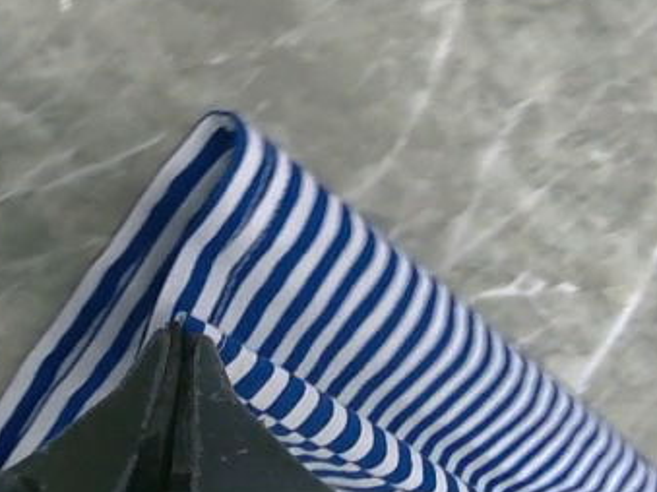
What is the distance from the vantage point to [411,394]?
0.233 meters

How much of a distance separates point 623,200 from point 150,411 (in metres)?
0.215

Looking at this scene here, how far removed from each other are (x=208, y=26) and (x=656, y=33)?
0.157m

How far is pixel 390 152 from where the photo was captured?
0.216 m

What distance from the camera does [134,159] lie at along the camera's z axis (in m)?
0.177

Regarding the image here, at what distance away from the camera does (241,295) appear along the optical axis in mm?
196

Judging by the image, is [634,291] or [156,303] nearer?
[156,303]

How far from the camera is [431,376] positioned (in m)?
0.234

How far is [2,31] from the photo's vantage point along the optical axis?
155 mm

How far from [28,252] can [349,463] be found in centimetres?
11.3

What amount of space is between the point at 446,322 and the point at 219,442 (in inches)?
5.97

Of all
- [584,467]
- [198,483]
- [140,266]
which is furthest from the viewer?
[584,467]

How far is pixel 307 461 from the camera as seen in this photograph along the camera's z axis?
0.216 m

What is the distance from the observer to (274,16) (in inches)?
7.43

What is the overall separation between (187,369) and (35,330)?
70 millimetres

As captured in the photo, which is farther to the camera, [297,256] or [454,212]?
[454,212]

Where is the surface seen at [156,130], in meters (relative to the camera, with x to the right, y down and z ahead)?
(-0.041, -0.028, 0.179)

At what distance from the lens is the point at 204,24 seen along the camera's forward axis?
17.9 centimetres

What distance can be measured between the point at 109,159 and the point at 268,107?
43 mm

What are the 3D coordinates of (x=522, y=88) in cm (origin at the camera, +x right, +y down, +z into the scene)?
(5.7, -4.7, 23.7)

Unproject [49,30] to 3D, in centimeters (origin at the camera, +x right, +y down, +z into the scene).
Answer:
(-6.1, -4.8, 16.0)

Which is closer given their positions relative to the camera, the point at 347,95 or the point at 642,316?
the point at 347,95

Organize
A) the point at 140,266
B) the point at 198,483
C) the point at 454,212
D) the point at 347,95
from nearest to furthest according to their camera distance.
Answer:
the point at 198,483
the point at 140,266
the point at 347,95
the point at 454,212
